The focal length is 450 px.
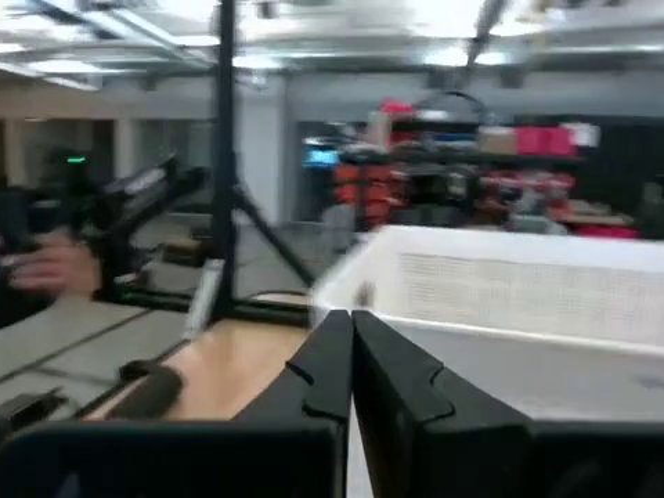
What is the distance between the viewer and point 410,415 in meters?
0.061

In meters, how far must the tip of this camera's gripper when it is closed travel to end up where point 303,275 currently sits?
0.660

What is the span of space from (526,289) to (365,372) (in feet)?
1.252

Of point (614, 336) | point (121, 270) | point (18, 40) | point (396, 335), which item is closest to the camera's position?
point (396, 335)

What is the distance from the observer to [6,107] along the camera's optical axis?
4.555 metres

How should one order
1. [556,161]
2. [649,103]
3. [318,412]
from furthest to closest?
[649,103], [556,161], [318,412]

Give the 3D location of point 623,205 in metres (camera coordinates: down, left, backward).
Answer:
(-0.336, -2.239, -3.564)

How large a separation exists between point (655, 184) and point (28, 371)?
4491mm

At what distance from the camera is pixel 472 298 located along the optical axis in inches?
17.05

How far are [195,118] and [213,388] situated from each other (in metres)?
4.636

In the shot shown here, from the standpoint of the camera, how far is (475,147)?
2200 mm

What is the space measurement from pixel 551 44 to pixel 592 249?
13.426 ft

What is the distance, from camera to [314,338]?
8.6 centimetres

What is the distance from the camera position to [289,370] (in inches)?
2.84

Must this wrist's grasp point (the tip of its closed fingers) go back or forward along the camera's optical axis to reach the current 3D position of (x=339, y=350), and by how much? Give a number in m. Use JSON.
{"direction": "back", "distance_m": 0.030}

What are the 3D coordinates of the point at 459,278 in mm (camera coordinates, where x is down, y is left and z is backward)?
(28, -121, -435)

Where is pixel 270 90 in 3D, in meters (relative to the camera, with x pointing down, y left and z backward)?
(-1.690, 0.663, -4.728)

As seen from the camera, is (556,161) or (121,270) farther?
(556,161)

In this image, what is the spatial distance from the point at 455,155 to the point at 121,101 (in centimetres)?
392.2

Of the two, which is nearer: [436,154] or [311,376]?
[311,376]

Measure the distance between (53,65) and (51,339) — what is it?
323.3 centimetres

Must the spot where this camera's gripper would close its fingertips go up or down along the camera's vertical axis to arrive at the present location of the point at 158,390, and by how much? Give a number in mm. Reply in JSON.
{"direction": "down", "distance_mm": 136}

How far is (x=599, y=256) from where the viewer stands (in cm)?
41.0

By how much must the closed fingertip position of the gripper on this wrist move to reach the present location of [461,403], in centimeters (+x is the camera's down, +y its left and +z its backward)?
(0.2, -1.4, 4.7)

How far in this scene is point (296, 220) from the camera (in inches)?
191.79

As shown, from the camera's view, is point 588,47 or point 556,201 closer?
point 556,201

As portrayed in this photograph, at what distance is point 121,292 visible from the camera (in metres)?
0.851
